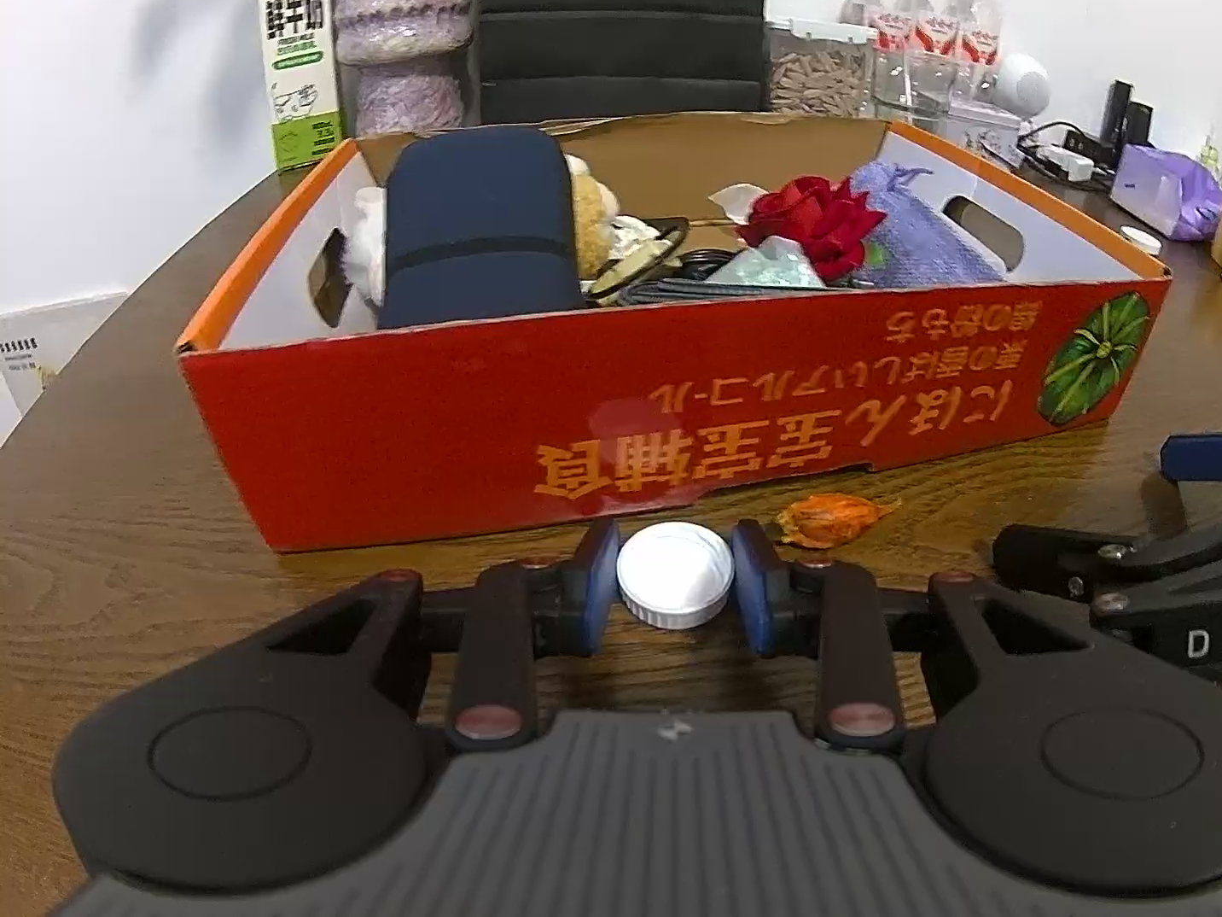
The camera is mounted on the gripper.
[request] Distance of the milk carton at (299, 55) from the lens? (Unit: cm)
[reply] The z-distance from the camera to the milk carton at (299, 55) is 47.0 cm.
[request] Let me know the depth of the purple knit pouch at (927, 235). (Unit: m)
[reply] From the viewpoint of this photo, the purple knit pouch at (927, 235) is 0.246 m away.
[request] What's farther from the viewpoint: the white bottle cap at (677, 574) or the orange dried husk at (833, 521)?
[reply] Checking the white bottle cap at (677, 574) against the orange dried husk at (833, 521), the farther from the camera turns out to be the orange dried husk.
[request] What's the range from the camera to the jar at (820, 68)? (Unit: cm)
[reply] The depth of the jar at (820, 68) is 54.8 cm.
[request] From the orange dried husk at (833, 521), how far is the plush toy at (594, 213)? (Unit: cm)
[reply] The vector from the orange dried husk at (833, 521) to the plush toy at (594, 213) has a length of 16.5 cm.
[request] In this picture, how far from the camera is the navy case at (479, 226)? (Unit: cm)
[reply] From the lens, the navy case at (479, 226) is about 20.7 cm away.
